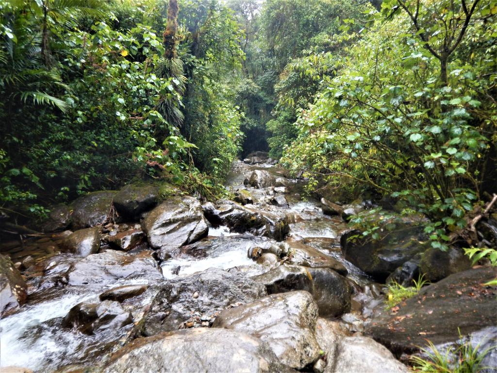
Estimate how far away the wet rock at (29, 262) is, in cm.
449.0
